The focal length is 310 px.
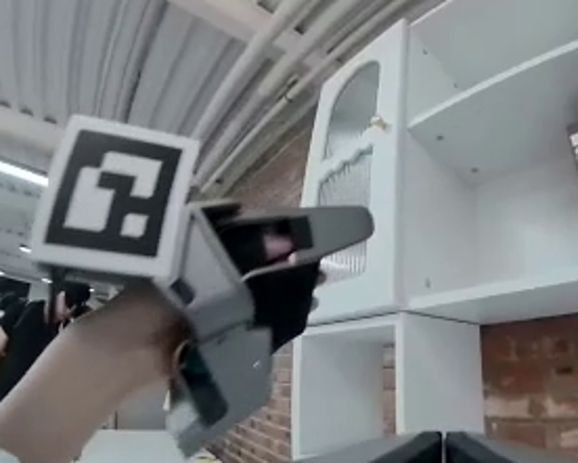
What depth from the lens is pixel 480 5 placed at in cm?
53.2

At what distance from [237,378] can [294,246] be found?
7.5 centimetres

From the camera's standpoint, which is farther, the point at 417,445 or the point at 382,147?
the point at 382,147

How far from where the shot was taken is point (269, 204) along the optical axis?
191.5 cm

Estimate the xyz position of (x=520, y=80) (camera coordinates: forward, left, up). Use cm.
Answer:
(36.4, -30.6, 24.0)

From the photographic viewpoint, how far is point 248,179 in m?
2.47

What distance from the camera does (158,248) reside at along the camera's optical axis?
14.4cm

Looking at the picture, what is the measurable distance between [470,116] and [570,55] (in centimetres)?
18.6

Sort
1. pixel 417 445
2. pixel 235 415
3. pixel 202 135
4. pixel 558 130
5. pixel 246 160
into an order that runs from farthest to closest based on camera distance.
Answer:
pixel 246 160 > pixel 202 135 > pixel 558 130 > pixel 235 415 > pixel 417 445

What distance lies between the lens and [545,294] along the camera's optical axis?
0.27 meters

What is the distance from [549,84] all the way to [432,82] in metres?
0.32

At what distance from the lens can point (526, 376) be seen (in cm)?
44.2

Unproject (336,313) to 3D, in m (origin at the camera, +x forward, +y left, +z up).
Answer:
(0.504, -0.070, -0.129)

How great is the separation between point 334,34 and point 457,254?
51.23 inches

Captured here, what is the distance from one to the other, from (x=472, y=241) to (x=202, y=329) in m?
0.57

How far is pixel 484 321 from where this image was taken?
1.572 feet

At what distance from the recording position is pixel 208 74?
228.3cm

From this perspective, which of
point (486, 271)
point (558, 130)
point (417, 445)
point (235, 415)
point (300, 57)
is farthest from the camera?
point (300, 57)

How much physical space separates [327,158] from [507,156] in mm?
398

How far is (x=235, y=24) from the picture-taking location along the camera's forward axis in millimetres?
1640

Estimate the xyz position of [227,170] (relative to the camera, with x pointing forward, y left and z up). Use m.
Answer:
(2.613, 0.475, 0.456)

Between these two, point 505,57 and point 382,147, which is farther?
point 505,57

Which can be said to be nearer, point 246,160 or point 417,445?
point 417,445
